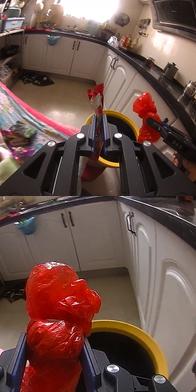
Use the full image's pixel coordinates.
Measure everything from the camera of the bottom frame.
Operator: Depth check: which is nearer the camera, the bin located at (154, 343) or the spot at pixel (100, 256)?
A: the bin located at (154, 343)
B: the spot at pixel (100, 256)
Robot: A
Operator: Report the depth value at the spot at pixel (20, 309).
A: 215.3 centimetres
B: 361.7 centimetres
C: 128.2 centimetres
D: 76.3 centimetres
Robot: C
Operator: How far back from the lens is the crumpled red plastic bag located at (57, 325)?
A: 5.9 centimetres
B: 10.1 centimetres
Robot: B
